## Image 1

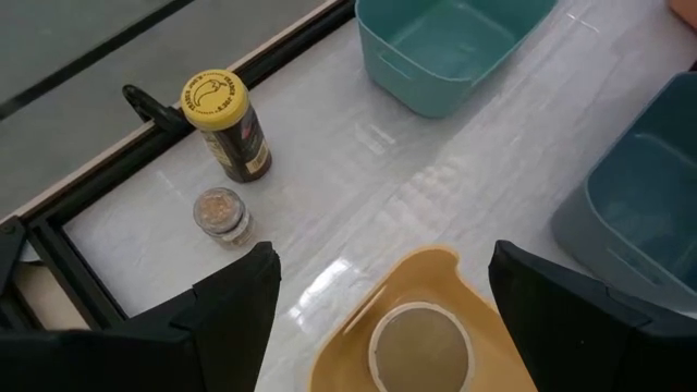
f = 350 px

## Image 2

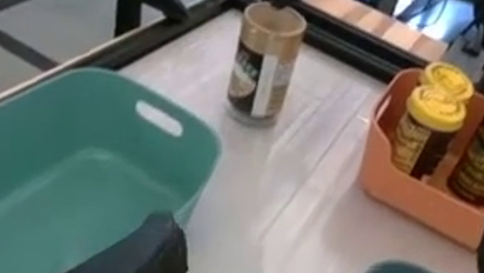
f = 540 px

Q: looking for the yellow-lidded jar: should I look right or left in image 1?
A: Left
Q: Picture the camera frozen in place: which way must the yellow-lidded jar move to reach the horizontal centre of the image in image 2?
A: Left
